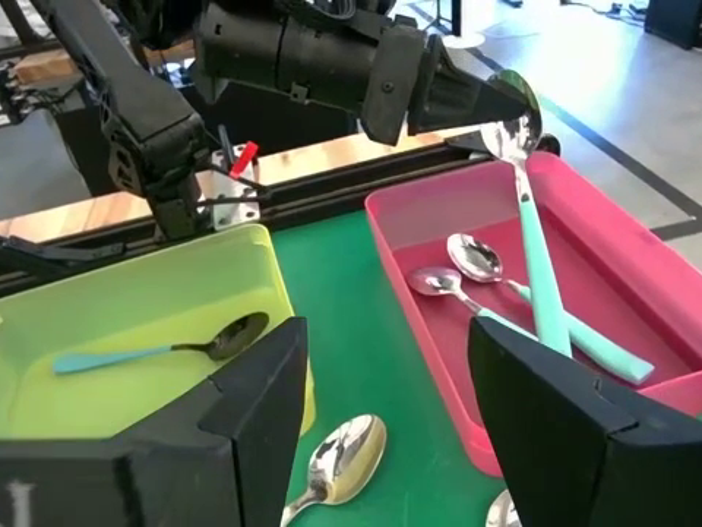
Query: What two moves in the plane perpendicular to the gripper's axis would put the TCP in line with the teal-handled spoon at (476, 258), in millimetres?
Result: right 99 millimetres; down 93 millimetres
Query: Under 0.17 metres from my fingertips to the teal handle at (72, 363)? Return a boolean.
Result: false
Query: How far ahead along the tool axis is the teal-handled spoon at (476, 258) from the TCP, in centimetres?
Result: approx. 31 centimetres
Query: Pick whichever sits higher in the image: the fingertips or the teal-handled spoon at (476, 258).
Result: the teal-handled spoon at (476, 258)
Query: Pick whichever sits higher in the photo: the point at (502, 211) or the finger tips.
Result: the point at (502, 211)
